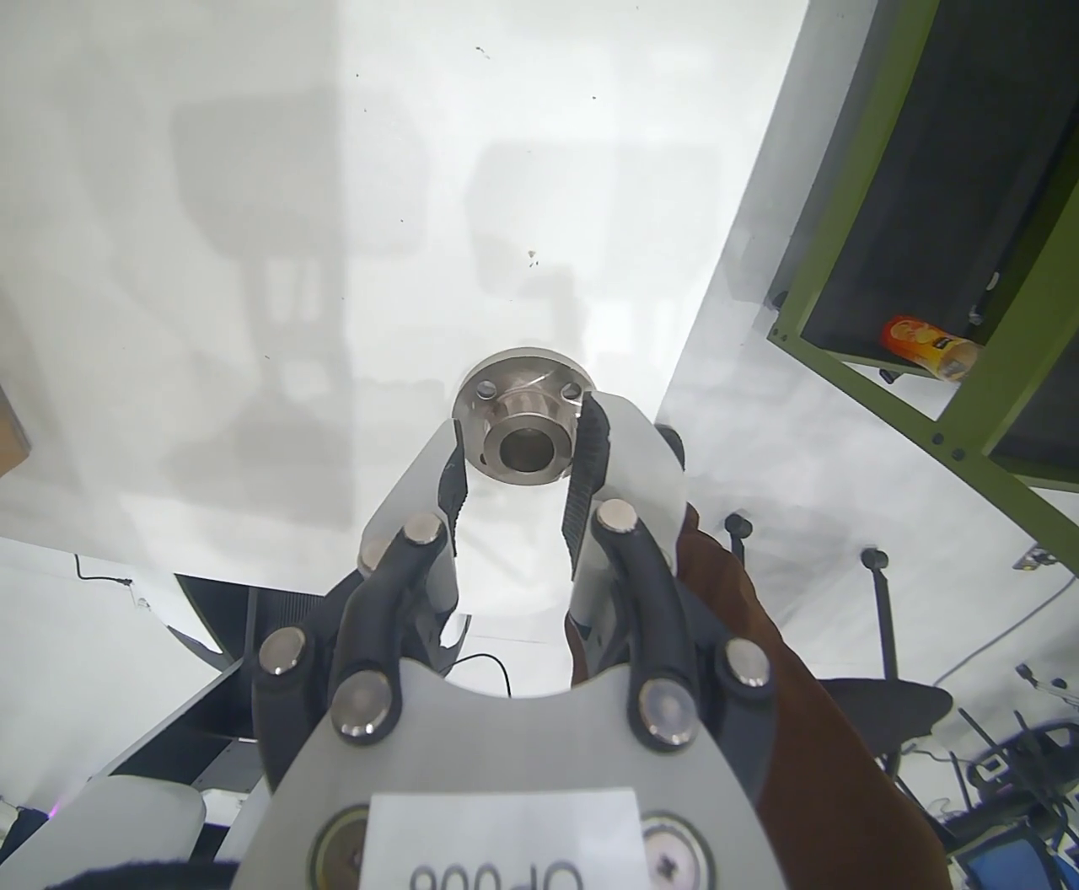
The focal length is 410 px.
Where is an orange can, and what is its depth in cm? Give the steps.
Pixel: (926, 341)
Opposite edges: (920, 367), (937, 327)
Span in the image = sqrt((937 - 920)**2 + (367 - 327)**2) = 43 px
Real span ~ 6.4 cm
Distance from the camera = focal length * real span / span in the image = 410 * 6.4 / 43 = 61.0 cm
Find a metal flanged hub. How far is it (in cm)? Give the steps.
Pixel: (522, 425)
Opposite edges: (498, 480), (538, 348)
Span in the image = sqrt((538 - 498)**2 + (480 - 348)**2) = 138 px
Real span ~ 4.7 cm
Distance from the camera = focal length * real span / span in the image = 410 * 4.7 / 138 = 14.0 cm
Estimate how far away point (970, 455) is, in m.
0.350
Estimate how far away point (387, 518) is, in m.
0.093
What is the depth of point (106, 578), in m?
1.126
